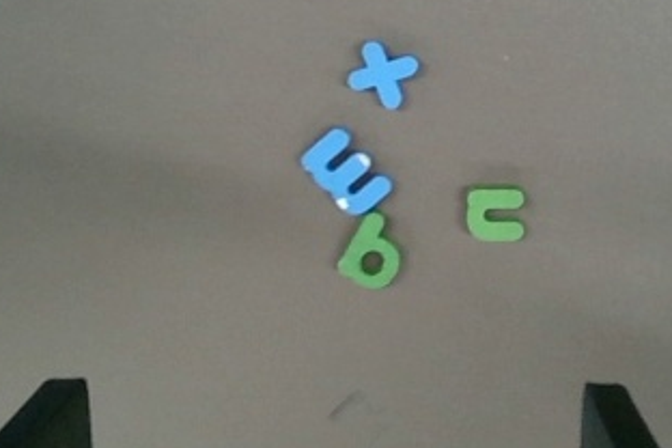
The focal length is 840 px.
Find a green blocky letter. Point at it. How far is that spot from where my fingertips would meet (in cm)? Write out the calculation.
Where the fingertips would meet: pixel (335, 430), depth ≈ 16.4 cm
Green blocky letter: pixel (369, 246), depth ≈ 36.9 cm
Ahead = object depth - fingertip depth = 36.9 - 16.4 = 20.5 cm
Right of the fingertips ≈ 0.2 cm
Down from the fingertips ≈ -0.4 cm
Straight-line distance = √(ahead² + right² + down²) = √(20.5² + 0.2² + (-0.4)²) = 20.5 cm
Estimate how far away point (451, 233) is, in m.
0.373
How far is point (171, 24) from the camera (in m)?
0.364
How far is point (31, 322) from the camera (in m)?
0.393
